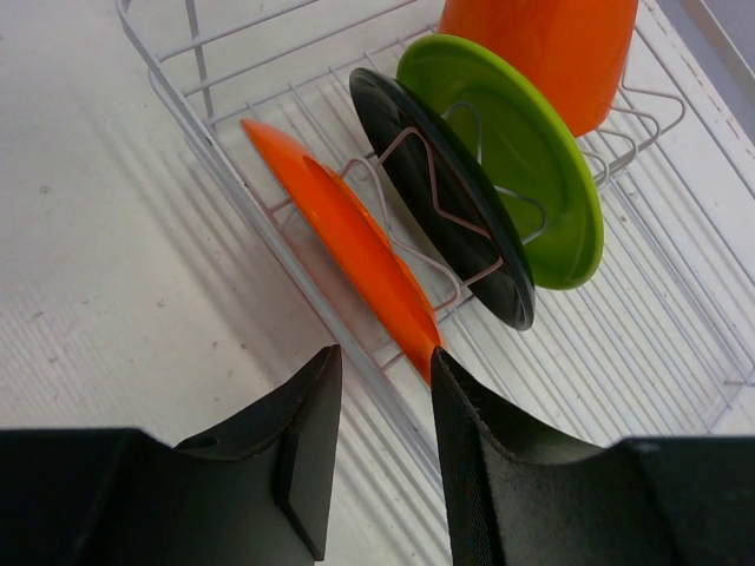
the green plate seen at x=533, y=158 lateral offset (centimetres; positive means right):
6.7
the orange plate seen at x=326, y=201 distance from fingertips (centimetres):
4.9
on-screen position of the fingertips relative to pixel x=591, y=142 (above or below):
below
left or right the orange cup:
right
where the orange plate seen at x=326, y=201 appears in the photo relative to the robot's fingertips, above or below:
above
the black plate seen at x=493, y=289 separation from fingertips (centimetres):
10.6
